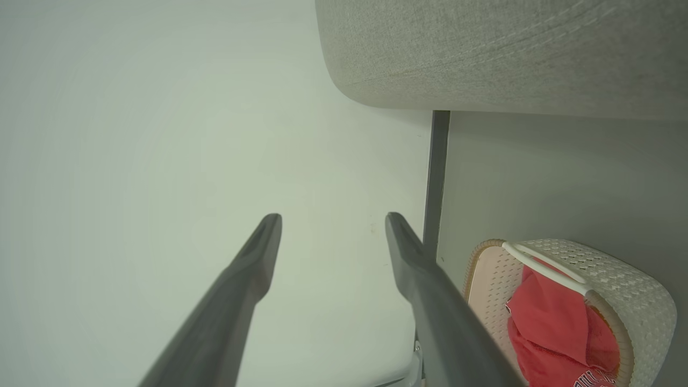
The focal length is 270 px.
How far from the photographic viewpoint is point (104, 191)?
1.657 ft

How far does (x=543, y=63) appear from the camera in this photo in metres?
0.13

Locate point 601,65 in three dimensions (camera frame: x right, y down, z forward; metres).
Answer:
(0.114, -0.066, 0.111)

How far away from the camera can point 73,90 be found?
0.43m

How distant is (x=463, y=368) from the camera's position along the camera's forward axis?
0.05 meters

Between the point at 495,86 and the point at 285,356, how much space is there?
0.89m

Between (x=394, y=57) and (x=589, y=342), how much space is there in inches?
16.63

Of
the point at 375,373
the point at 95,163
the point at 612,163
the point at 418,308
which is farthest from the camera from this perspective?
the point at 375,373

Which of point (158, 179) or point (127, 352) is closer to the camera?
point (158, 179)

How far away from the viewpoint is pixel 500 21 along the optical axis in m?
0.13

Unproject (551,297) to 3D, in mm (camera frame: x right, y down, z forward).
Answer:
(295, 120, 368)

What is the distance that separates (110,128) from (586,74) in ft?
2.16

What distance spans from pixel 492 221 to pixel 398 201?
0.23m

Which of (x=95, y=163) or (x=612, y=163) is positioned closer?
(x=612, y=163)

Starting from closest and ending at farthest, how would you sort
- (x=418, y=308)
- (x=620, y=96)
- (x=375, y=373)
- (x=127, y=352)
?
(x=418, y=308)
(x=620, y=96)
(x=127, y=352)
(x=375, y=373)

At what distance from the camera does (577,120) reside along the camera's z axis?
1.256 feet

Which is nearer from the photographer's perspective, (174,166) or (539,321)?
(539,321)

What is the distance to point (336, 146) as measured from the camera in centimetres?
60.1

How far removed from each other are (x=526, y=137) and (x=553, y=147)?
0.05 m

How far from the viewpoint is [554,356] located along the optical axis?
1.192 feet

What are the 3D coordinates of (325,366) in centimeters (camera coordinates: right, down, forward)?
(-6.7, 51.9, 88.4)

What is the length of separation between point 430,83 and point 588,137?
0.33 meters

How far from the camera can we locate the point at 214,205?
0.58 metres
